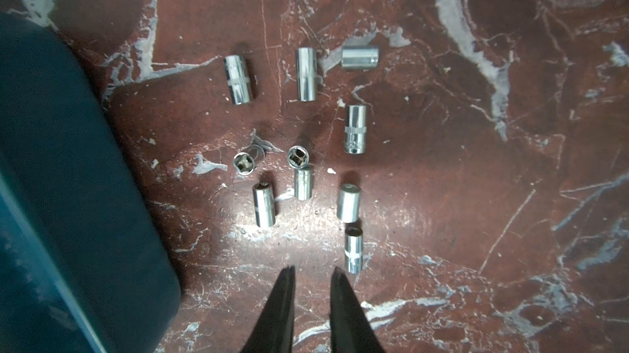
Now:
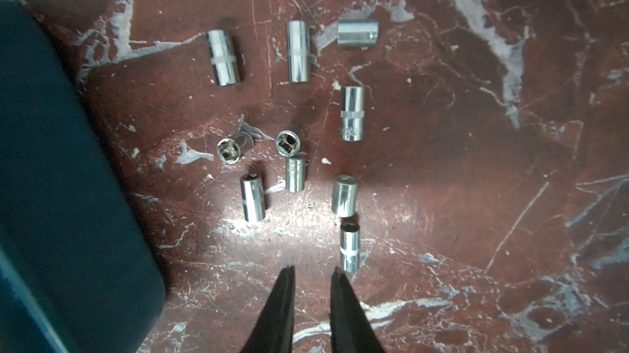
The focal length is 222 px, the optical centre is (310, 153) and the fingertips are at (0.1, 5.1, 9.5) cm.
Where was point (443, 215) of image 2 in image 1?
[439, 220]
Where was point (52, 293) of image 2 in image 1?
[89, 293]
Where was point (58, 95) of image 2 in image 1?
[85, 112]
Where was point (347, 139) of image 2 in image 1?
[351, 152]
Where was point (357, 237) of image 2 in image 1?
[360, 241]
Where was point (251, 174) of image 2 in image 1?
[263, 183]
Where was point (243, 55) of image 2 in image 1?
[256, 76]
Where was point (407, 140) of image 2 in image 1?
[406, 151]
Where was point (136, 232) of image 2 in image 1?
[154, 237]
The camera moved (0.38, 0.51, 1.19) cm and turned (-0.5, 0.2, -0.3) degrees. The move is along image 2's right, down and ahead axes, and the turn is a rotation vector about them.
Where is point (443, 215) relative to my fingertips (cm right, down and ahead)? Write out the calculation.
Match in image 1: (439, 220)
Lens distortion: small
Corrected for the turn = (439, 220) rotated by (0.5, -0.2, 0.3) degrees = (437, 218)
Disparity in x = 437 − 443 = -6 px, too small to triangulate
Estimated depth ≈ 13.1 cm
Right of the camera ≈ 7.8 cm
Down from the camera ≈ 3.5 cm
From the fingertips = (right, down, depth) − fingertips = (7.8, 3.5, 13.1) − (0.1, 5.1, 9.5) = (7.7, -1.6, 3.6) cm
Between the fingers? no
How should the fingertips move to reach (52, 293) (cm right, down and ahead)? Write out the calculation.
Match in image 1: (89, 293)
Lens distortion: small
Corrected for the turn = (89, 293) rotated by (0.5, -0.2, 0.3) degrees = (88, 290)
Disparity in x = 88 − 52 = 36 px
Pixels from centre = 88 − 310 = -222 px
Depth = (focal length × move right − pixels from centre × move ahead) / disparity = (222 × 0.38 − (-222) × 1.19) / 36 = (84.36 − (-264.18)) / 36 = 348.54 / 36 = 9.7 cm
Right of the camera ≈ -11.3 cm
Down from the camera ≈ 5.7 cm
From the fingertips = (right, down, depth) − fingertips = (-11.3, 5.7, 9.7) − (0.1, 5.1, 9.5) = (-11.4, 0.6, 0.2) cm
Between the fingers? no
